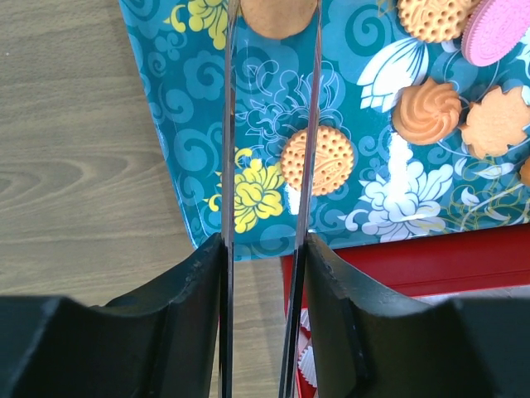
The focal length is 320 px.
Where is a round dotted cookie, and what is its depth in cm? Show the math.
Location: (435, 21)
Endpoints: (401, 21), (467, 21)
Size in pixels = 467 − 401 = 66 px
Physical size ≈ 3.5 cm
Depth = focal length × physical size ÷ size in pixels = 320 × 3.5 ÷ 66 = 17.0 cm
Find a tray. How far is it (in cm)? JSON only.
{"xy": [440, 191], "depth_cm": 23.2}
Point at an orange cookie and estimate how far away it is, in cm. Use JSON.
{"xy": [495, 122], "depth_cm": 19.8}
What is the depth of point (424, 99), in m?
0.19
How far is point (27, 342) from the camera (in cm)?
3.2
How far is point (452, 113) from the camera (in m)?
0.20
